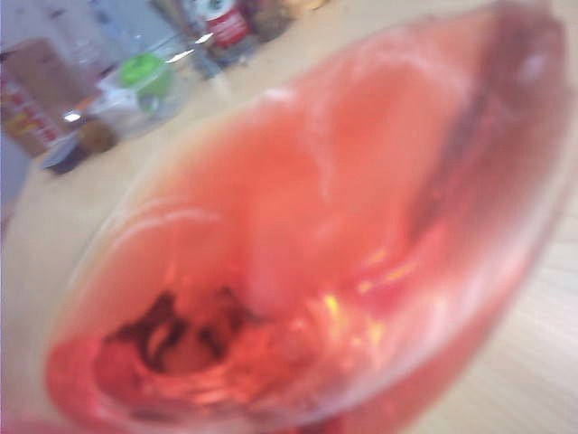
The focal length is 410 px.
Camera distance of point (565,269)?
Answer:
That's 19.1 cm.
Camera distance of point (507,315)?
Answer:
That's 18.9 cm.
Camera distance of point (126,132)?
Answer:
That's 63.9 cm.
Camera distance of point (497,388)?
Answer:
That's 16.8 cm.
